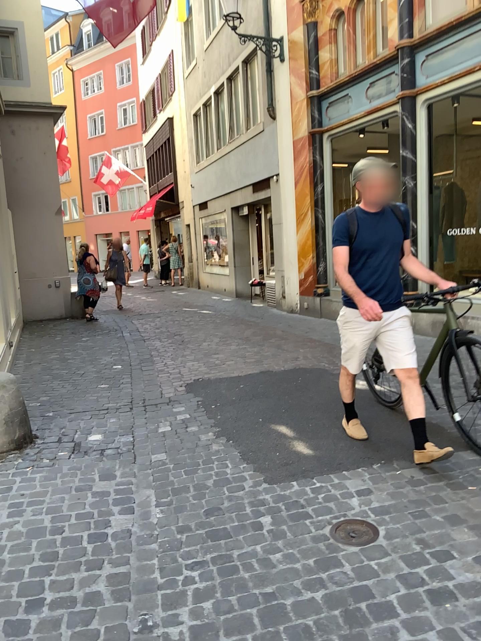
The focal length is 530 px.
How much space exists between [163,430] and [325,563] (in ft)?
6.14

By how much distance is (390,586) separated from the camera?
195 centimetres

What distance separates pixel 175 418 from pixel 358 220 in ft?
6.62

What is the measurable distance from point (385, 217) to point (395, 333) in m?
0.66

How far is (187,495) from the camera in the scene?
2.75 metres

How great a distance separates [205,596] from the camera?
78.6 inches

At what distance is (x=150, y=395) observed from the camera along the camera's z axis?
470 cm

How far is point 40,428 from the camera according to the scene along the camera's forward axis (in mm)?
3869

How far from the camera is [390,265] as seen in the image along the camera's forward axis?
3105 millimetres

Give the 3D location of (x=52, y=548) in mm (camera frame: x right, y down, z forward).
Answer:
(-829, 1009, 2342)

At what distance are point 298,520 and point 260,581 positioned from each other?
1.43 feet

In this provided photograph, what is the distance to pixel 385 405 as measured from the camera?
3910 mm

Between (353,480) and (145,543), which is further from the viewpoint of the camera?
(353,480)

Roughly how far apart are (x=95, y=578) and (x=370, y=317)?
1.75 m

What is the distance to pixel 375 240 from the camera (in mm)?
3039

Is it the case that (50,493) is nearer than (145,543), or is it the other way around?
(145,543)

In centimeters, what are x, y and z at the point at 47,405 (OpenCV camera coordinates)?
(-162, 73, 446)

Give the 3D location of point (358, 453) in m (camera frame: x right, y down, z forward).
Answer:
(0.68, 0.79, 3.12)

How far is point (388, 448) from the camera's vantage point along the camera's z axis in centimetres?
315

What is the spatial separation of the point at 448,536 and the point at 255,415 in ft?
6.16
